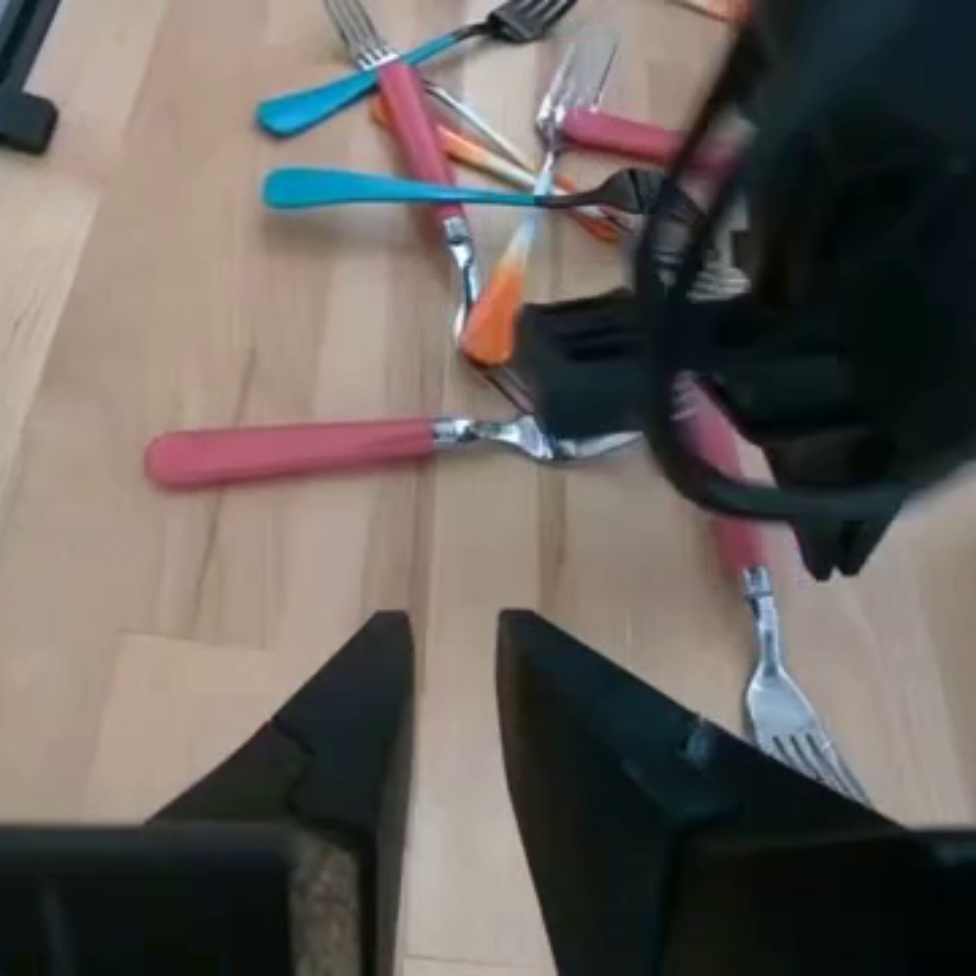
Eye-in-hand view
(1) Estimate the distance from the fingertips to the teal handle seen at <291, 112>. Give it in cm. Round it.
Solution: 31 centimetres.
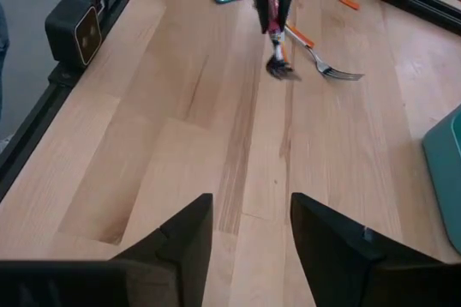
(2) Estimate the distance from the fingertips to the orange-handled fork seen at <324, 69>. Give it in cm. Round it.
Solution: 35 centimetres.
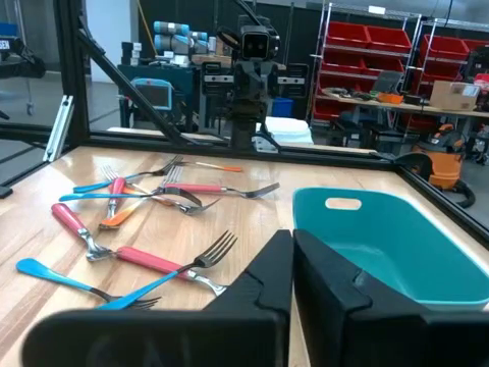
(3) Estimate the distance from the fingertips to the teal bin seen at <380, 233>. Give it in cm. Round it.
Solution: 34 centimetres.
